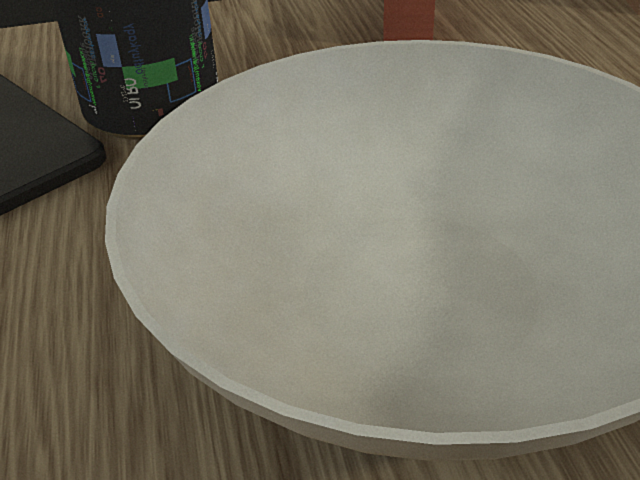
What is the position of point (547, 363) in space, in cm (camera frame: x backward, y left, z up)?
(-24.0, -7.0, -3.8)

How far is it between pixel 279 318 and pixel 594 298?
0.104 m

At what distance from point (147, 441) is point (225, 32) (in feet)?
0.911

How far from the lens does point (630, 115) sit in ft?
0.917

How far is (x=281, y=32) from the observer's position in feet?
1.446

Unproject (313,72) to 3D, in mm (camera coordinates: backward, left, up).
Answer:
(-310, 3, 66)

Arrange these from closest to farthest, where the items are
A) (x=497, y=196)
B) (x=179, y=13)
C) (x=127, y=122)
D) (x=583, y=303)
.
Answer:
(x=583, y=303) → (x=497, y=196) → (x=179, y=13) → (x=127, y=122)

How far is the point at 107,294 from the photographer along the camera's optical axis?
0.279 m

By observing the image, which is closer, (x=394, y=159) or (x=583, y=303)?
(x=583, y=303)

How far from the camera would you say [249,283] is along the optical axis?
26.8 centimetres

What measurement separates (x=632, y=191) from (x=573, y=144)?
0.103 feet

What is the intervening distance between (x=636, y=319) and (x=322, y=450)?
0.104 metres

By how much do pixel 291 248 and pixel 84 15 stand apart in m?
0.131

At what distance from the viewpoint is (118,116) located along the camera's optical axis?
34.7 centimetres

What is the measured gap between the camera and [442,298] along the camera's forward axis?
10.44 inches

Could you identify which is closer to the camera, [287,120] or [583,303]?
[583,303]

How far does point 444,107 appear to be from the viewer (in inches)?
12.44

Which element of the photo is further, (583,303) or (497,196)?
(497,196)

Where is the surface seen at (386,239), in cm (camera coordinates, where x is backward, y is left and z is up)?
(-29.0, -2.5, 0.0)

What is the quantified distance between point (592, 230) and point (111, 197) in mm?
165

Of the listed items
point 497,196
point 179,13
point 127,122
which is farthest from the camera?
point 127,122

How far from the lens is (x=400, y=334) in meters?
0.253

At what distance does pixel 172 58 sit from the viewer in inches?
13.19
